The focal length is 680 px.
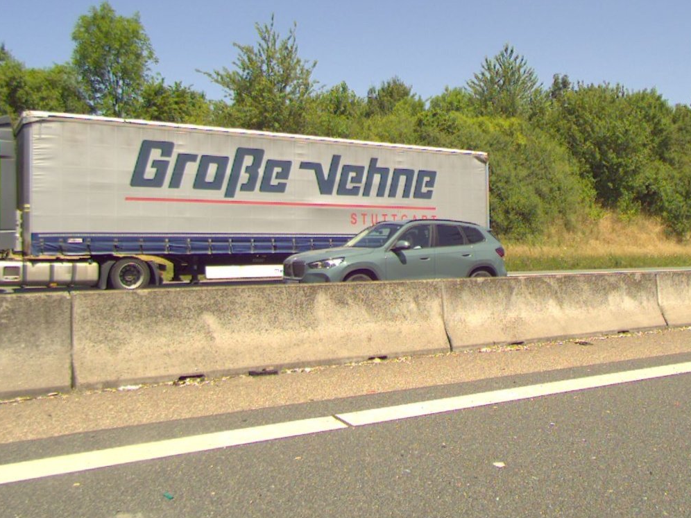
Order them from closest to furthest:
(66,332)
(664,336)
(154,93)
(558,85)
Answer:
(66,332) < (664,336) < (154,93) < (558,85)

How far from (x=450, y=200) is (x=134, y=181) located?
9.86 metres

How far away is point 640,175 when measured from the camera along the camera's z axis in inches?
1732

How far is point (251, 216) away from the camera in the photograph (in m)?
18.3

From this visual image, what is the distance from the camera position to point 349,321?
7.40 m

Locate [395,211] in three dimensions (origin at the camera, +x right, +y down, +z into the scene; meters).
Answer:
(1.52, -1.39, 20.61)

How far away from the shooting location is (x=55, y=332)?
5982 mm

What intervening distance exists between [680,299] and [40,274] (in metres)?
13.3

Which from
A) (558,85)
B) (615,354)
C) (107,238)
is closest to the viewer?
(615,354)

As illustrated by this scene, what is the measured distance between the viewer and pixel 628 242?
3655 centimetres

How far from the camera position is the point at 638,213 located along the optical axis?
1773 inches

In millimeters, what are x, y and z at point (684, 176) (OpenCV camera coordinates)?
(24128, -5630, 47214)

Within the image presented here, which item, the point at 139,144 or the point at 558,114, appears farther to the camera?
the point at 558,114

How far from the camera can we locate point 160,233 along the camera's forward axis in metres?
17.1

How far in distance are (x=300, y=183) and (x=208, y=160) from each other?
106 inches

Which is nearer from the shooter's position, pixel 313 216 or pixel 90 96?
pixel 313 216

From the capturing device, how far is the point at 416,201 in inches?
826

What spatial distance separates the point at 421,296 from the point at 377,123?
1287 inches

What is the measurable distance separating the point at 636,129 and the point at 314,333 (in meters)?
43.7

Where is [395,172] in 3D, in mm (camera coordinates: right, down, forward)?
(1547, -2546, 20623)

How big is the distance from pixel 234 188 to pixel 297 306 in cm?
1143

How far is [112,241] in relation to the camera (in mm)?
16476

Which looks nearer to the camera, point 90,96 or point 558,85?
point 90,96
